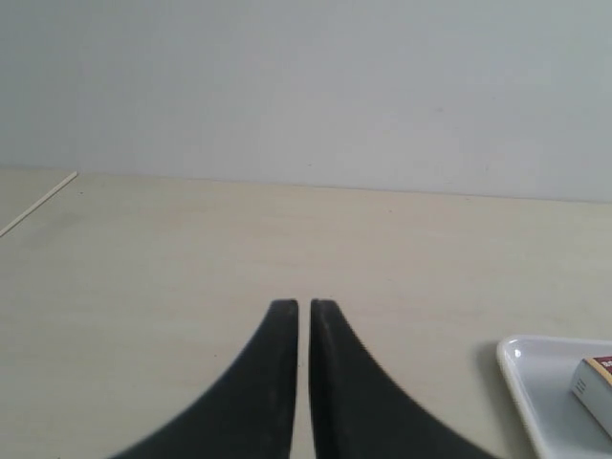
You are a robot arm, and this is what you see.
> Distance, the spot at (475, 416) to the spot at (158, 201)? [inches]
~17.9 inches.
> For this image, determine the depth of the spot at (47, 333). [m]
~0.406 meters.
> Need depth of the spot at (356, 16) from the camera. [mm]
~559 millimeters.
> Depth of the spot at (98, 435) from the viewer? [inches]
~12.6 inches.
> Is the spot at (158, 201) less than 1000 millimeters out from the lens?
Yes.
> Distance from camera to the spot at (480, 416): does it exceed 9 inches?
Yes.
